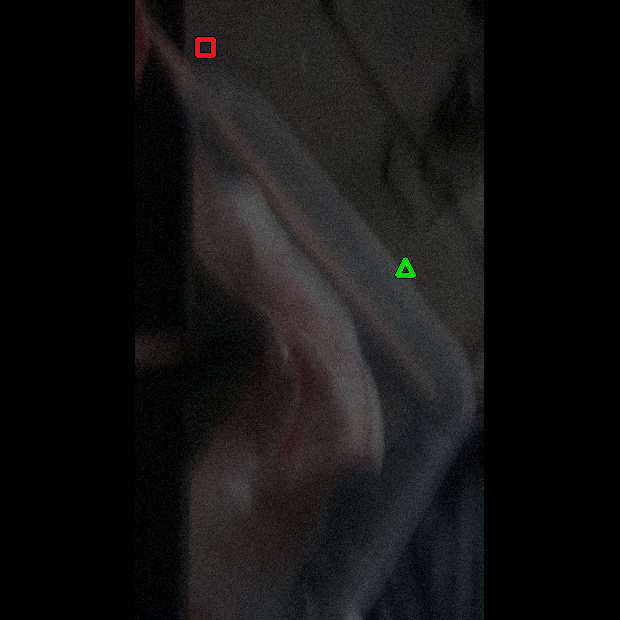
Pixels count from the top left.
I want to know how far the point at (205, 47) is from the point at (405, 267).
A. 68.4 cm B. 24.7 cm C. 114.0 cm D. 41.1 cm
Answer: C
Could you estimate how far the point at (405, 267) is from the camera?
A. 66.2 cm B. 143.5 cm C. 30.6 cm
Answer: B
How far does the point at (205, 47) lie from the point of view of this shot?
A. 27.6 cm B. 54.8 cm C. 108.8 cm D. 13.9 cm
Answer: C
